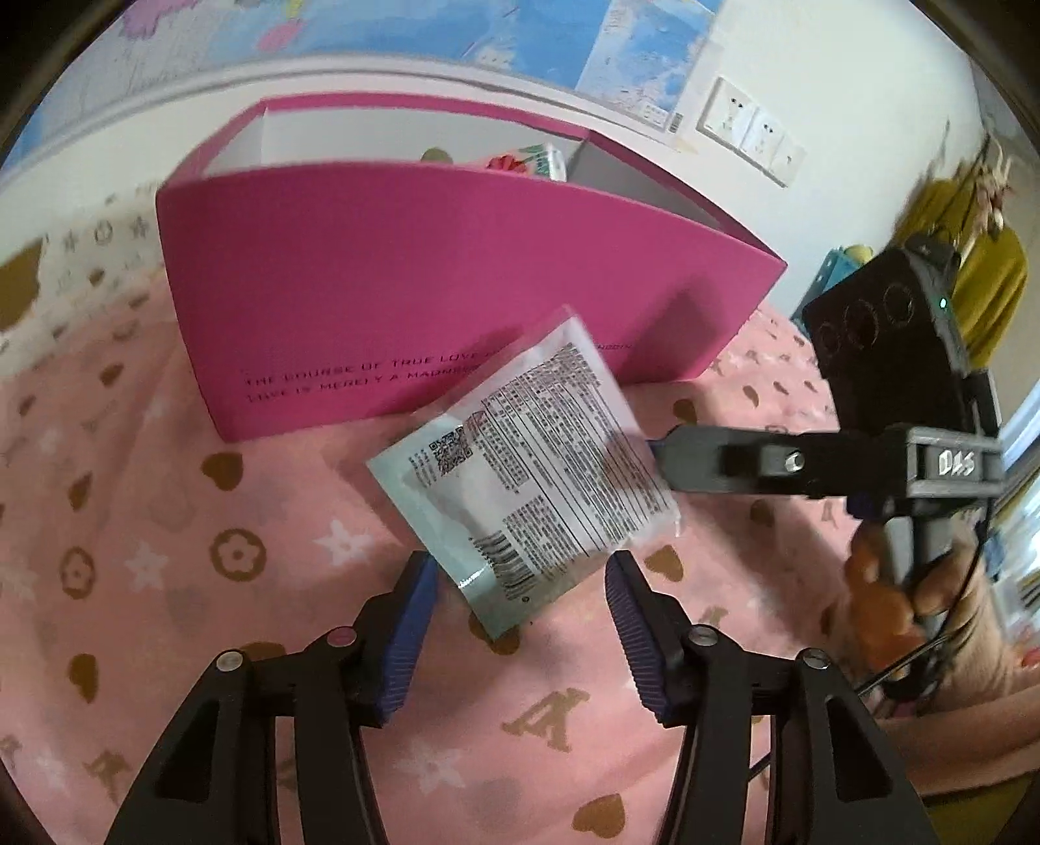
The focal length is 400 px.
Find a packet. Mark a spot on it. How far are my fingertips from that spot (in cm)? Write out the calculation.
Where the fingertips would meet: pixel (520, 558), depth ≈ 13.1 cm
Packet: pixel (530, 472), depth ≈ 12.2 cm
Ahead = object depth - fingertip depth = 12.2 - 13.1 = -0.9 cm
Right of the fingertips ≈ 0.3 cm
Down from the fingertips ≈ -2.9 cm
Straight-line distance = √(ahead² + right² + down²) = √((-0.9)² + 0.3² + (-2.9)²) = 3.1 cm
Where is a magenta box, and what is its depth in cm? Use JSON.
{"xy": [423, 306], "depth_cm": 11.9}
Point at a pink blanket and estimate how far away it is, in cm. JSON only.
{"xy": [195, 585], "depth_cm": 9.2}
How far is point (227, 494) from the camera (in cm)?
11.5
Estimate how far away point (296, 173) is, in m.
0.066
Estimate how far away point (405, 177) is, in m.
0.080
